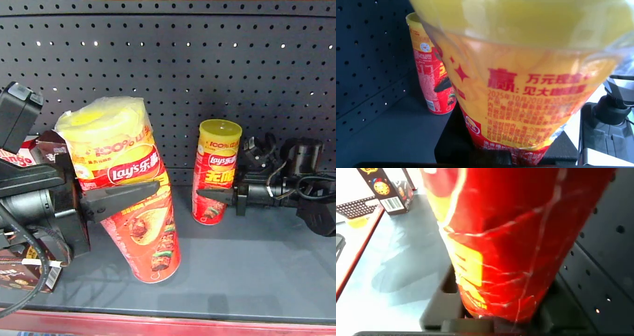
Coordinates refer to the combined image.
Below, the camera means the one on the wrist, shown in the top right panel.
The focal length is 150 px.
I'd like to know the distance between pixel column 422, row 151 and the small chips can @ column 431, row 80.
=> About 11.9cm
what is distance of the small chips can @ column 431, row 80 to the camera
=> About 25.0cm
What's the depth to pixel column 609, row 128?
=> About 44.7cm
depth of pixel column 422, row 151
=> About 25.1cm
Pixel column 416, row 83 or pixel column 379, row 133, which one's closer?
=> Pixel column 379, row 133
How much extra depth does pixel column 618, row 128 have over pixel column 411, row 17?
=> About 23.9cm
